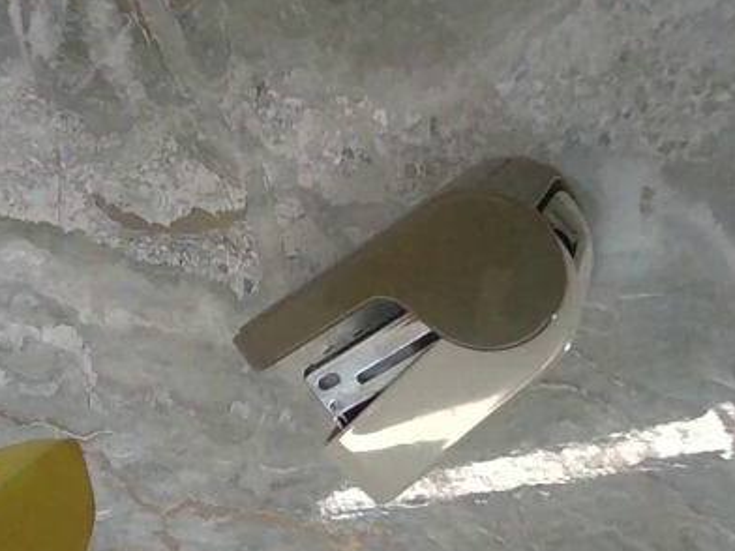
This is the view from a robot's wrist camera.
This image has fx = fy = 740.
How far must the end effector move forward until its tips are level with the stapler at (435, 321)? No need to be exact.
1 inch

